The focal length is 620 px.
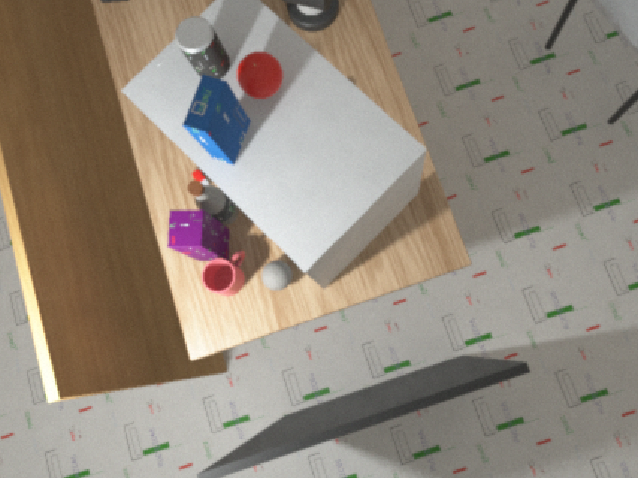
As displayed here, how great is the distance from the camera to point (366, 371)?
7.399ft

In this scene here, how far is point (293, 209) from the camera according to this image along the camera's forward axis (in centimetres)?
109.0

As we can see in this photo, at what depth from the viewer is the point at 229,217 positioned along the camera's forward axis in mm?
1389

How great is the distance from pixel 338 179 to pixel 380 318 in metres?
1.271

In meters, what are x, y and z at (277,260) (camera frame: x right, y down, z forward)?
(-0.091, 0.047, 1.366)

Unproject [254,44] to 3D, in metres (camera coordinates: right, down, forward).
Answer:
(-0.119, -0.365, 1.153)

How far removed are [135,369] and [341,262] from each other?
598 mm

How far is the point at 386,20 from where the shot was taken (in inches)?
97.70

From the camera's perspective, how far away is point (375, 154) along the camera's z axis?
1091 millimetres

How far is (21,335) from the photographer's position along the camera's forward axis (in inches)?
95.44

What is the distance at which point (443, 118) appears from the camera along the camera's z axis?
7.825 ft

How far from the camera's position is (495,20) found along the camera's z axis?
7.973 feet

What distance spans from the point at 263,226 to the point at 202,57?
30.6 centimetres

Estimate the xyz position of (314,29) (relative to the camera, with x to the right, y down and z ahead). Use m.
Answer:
(-0.009, -0.503, 1.474)

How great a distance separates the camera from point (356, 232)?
1.160m
